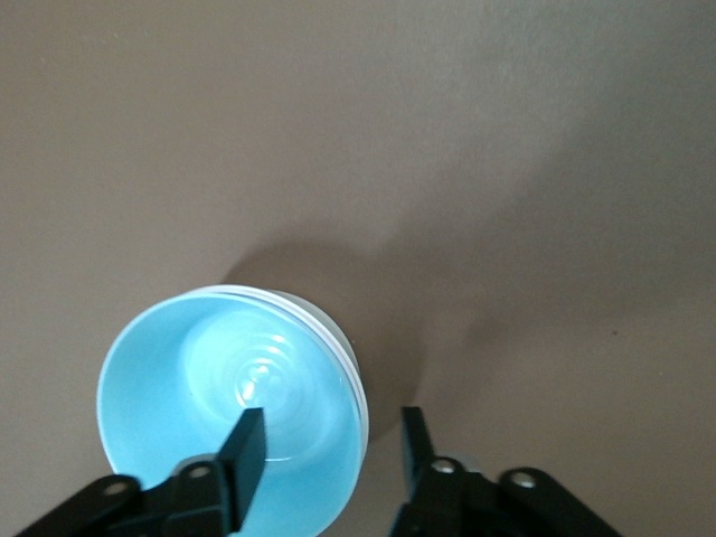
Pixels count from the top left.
### When you look at this picture and think about how far things are from the camera, which would you say is nearer, the bowl at x=223, y=392 or the spot at pixel x=507, y=508?
The spot at pixel x=507, y=508.

### Depth estimate for the spot at pixel x=696, y=398, please. Give it in centimetres.
20.0 centimetres.

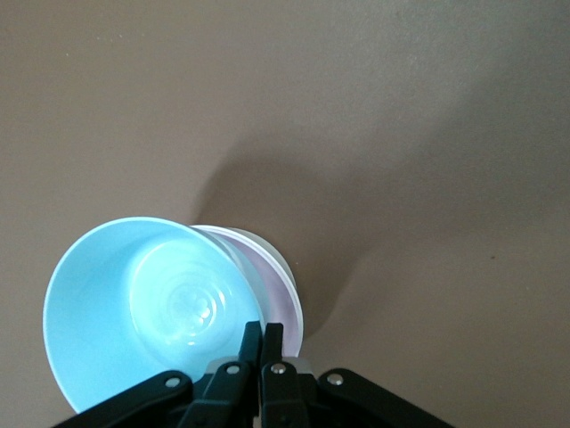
### When you look at this picture and think about how far things are from the camera, which would you say is nearer, the blue bowl at x=151, y=304 or the pink bowl at x=283, y=299?
The blue bowl.

### Depth estimate for the spot at pixel x=215, y=191, please. Give it in centimetres.
24.4 centimetres.

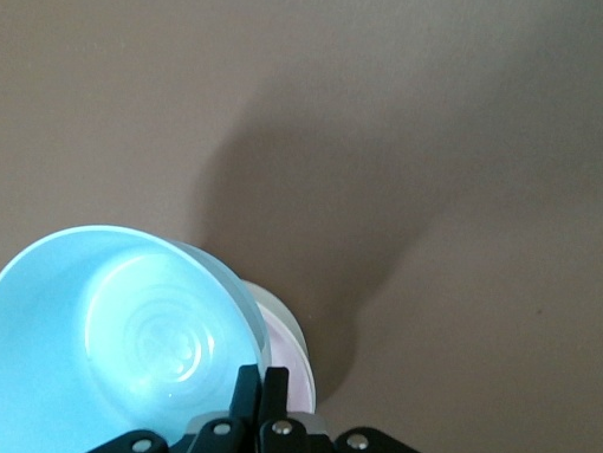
### When you look at this picture and think about how far things are from the camera, which would you say is nearer, the white bowl at x=280, y=314 or the spot at pixel x=0, y=305?
The spot at pixel x=0, y=305.

### Depth estimate for the spot at pixel x=47, y=157, please. Give it in centimetres.
27.8 centimetres.

